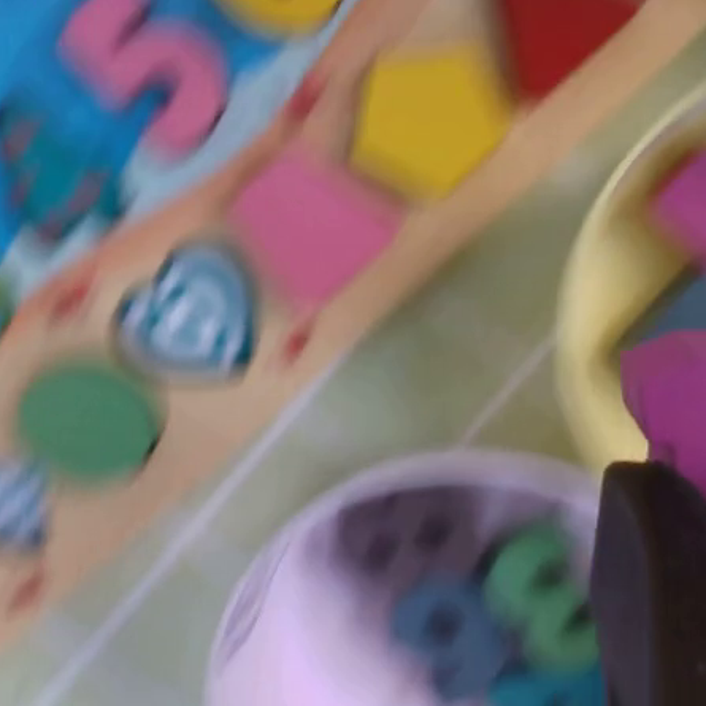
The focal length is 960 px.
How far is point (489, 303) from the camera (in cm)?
24.1
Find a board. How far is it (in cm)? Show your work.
Pixel: (197, 416)
Endpoints: (212, 162), (366, 330)
Size in the image = sqrt((366 - 212)**2 + (330 - 162)**2) = 228 px
Actual size ~ 5.6 cm
Depth = focal length * actual size / size in the image = 960 * 5.6 / 228 = 23.6 cm
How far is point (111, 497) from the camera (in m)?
0.256
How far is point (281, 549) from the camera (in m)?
0.224
